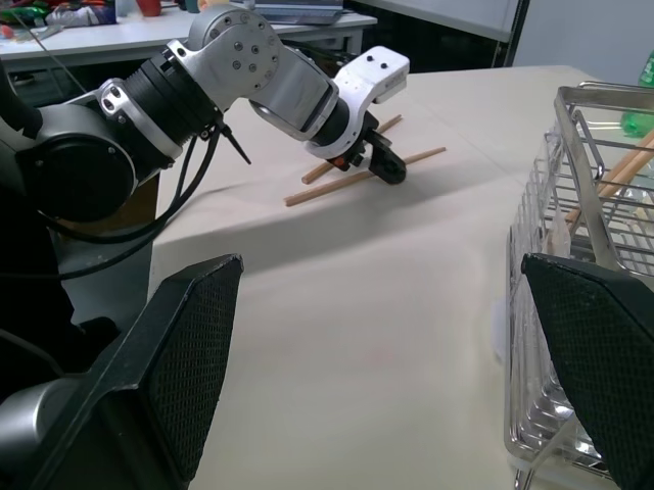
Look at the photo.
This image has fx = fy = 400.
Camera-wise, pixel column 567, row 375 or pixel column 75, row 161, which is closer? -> pixel column 567, row 375
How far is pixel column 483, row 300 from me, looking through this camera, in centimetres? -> 31.2
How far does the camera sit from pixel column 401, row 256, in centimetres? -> 35.2
